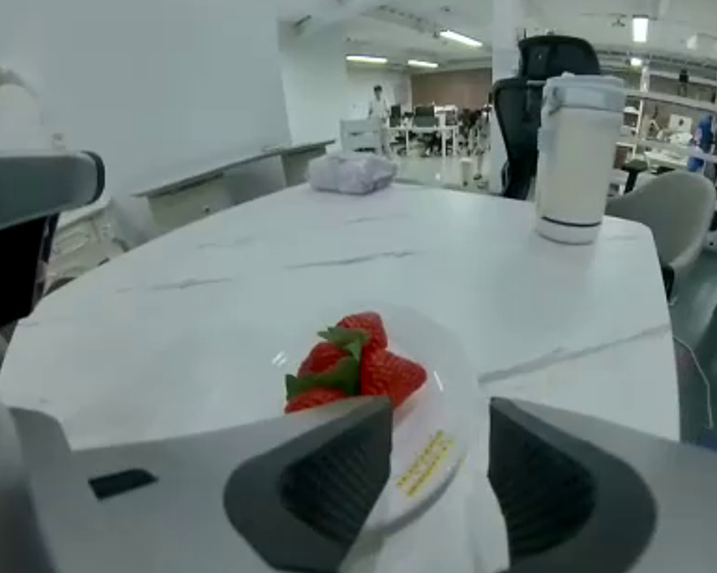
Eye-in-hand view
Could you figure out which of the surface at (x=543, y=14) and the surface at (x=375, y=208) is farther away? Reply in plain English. Of the surface at (x=543, y=14) and the surface at (x=375, y=208), the one sitting further away is the surface at (x=543, y=14).
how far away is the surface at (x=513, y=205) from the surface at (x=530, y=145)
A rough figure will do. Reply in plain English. Measured in 3D, the distance from the surface at (x=530, y=145) to the surface at (x=513, y=205) is 759 mm.
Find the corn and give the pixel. I can't find the corn in this picture.
